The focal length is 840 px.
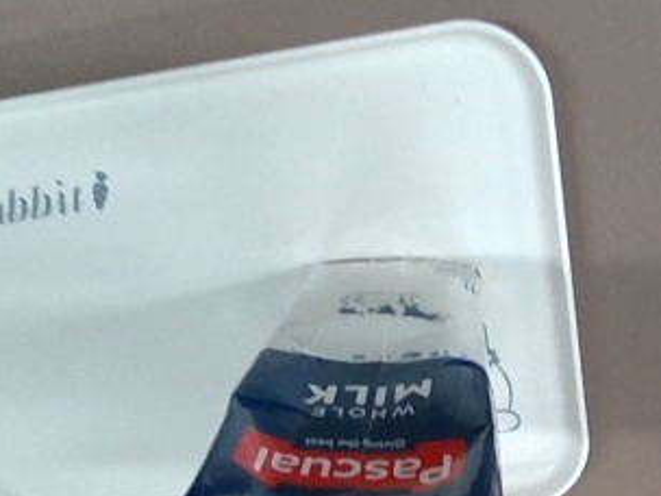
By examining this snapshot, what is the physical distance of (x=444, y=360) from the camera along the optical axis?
265 millimetres

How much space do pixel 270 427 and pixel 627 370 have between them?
0.20 meters

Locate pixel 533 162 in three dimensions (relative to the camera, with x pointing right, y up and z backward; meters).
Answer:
(0.082, 0.034, -0.335)

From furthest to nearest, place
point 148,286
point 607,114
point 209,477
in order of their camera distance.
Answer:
point 148,286 → point 607,114 → point 209,477

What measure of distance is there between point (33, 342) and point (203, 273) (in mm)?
93

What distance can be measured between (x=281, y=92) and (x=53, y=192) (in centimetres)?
11.1

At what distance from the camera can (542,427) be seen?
14.70 inches

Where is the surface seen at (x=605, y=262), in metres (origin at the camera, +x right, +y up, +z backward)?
(0.117, -0.006, -0.349)

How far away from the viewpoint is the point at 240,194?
363mm

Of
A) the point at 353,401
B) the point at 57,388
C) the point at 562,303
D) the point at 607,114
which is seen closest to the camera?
the point at 353,401

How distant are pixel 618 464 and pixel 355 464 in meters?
0.22

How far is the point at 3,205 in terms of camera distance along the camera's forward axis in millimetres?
384

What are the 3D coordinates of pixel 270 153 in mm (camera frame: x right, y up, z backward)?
(-24, 39, -355)

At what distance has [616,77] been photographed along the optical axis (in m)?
0.32

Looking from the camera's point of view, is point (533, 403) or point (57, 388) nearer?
point (533, 403)

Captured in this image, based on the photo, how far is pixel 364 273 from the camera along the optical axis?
13.99 inches

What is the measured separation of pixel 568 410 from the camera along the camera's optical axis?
368 millimetres

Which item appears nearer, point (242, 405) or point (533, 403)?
point (242, 405)

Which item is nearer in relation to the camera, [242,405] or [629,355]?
[242,405]

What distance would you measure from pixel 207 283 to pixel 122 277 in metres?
0.04

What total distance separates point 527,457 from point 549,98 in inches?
6.51

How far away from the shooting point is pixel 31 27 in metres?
0.36

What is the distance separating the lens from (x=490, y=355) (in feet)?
1.21
